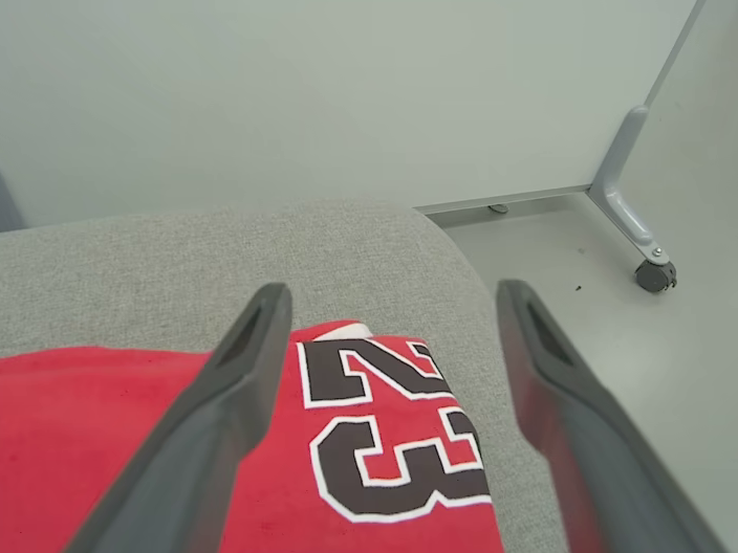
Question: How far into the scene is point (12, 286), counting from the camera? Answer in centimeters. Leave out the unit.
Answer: 30.5

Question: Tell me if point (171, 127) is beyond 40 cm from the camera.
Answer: Yep

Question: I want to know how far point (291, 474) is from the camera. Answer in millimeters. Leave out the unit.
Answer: 192

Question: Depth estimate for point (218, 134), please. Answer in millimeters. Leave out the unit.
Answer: 625

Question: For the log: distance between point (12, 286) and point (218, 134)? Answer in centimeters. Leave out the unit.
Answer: 36.9

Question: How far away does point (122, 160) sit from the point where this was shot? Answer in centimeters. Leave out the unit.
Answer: 61.1

